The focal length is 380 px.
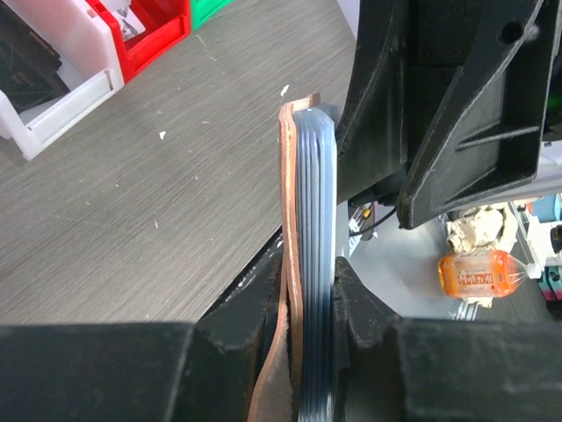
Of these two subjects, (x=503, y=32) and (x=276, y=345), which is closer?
(x=276, y=345)

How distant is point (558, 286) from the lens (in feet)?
13.518

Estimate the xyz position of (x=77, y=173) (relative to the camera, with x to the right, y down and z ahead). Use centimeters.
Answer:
(-19.8, -3.7, 38.8)

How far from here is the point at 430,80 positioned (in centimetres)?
18.1

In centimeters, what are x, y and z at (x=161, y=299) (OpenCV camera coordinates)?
(-12.9, 9.6, 42.2)

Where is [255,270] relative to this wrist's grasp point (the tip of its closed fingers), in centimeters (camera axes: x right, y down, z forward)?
(-4.2, 6.0, 36.2)

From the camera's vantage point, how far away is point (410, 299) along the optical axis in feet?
2.496

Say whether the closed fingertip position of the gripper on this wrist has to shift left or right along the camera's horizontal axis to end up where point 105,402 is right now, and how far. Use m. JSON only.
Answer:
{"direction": "left", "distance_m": 0.024}

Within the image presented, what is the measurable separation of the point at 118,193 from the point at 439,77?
341 millimetres

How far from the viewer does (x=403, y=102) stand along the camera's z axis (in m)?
0.188

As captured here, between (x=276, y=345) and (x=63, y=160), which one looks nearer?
(x=276, y=345)

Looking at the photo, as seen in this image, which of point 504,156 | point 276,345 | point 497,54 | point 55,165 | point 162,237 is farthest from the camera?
point 162,237

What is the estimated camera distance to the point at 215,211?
0.486 meters

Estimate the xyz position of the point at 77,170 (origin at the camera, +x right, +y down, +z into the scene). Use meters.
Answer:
(-0.198, -0.040, 0.388)

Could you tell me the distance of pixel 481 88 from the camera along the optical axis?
0.437ft

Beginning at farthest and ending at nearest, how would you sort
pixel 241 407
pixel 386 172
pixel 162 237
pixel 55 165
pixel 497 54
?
pixel 162 237
pixel 55 165
pixel 386 172
pixel 497 54
pixel 241 407

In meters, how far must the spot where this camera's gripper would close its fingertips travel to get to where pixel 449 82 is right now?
0.111

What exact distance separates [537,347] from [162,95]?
484 mm

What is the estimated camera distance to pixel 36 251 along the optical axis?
1.162 ft

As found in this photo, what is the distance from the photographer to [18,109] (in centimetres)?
35.7

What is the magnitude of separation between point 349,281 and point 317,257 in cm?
1.5

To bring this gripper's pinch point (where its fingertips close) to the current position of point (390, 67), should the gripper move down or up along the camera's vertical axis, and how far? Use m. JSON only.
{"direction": "up", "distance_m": 0.085}

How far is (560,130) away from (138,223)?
0.397 m

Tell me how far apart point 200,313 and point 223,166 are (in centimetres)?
18.6

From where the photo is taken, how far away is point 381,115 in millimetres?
174

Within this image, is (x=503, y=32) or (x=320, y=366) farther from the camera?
(x=503, y=32)

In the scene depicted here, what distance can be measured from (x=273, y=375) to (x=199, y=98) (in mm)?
467
